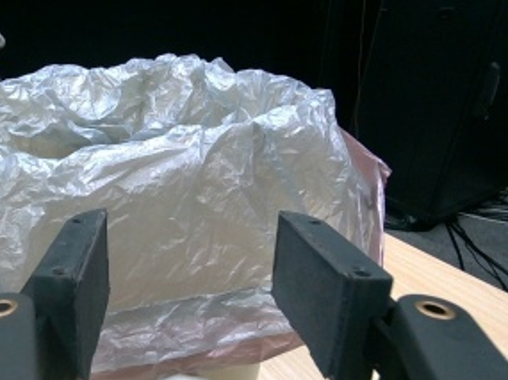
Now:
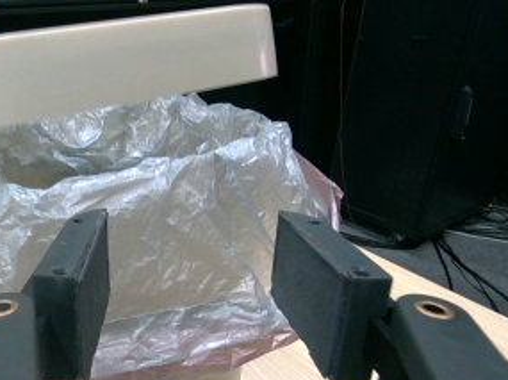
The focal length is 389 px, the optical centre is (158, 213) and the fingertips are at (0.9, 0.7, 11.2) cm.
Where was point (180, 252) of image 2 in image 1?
[211, 234]
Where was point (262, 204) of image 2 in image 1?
[304, 181]
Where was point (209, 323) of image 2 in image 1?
[238, 312]
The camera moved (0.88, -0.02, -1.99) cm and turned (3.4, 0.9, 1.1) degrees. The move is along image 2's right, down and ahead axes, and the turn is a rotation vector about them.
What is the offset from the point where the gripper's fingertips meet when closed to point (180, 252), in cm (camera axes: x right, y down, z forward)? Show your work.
Match in image 1: (211, 234)
Lens distortion: small
Corrected for the turn = (211, 234) rotated by (-3.4, -0.9, -1.1) degrees = (206, 256)
Parallax in x = 206 - 180 = 26 px
Pixels from centre = 206 - 158 = 48 px
Depth = (focal length × move right - pixels from centre × move ahead) / parallax = (389 × 0.88 - 48 × (-1.99)) / 26 = (342.32 - (-95.52)) / 26 = 437.84 / 26 = 16.8 cm
Right of the camera = (x - centre x) × depth / focal length = (180 - 158) × 16.8 / 389 = 1.0 cm
Down from the camera = (y - centre y) × depth / focal length = (252 - 213) × 16.8 / 389 = 1.7 cm
Offset = (right, down, depth) - fingertips = (1.0, 1.7, 16.8) - (0.9, 0.7, 11.2) = (0.1, 1.0, 5.6) cm
Between the fingers? no
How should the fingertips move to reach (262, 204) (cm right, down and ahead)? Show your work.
Match in image 1: (304, 181)
Lens distortion: small
Corrected for the turn = (304, 181) rotated by (-3.4, -0.9, -1.1) degrees = (296, 202)
Parallax in x = 296 - 262 = 34 px
Pixels from centre = 296 - 158 = 138 px
Depth = (focal length × move right - pixels from centre × move ahead) / parallax = (389 × 0.88 - 138 × (-1.99)) / 34 = (342.32 - (-274.62)) / 34 = 616.94 / 34 = 18.1 cm
Right of the camera = (x - centre x) × depth / focal length = (262 - 158) × 18.1 / 389 = 4.8 cm
Down from the camera = (y - centre y) × depth / focal length = (204 - 213) × 18.1 / 389 = -0.4 cm
Offset = (right, down, depth) - fingertips = (4.8, -0.4, 18.1) - (0.9, 0.7, 11.2) = (3.9, -1.1, 6.9) cm
Between the fingers? no
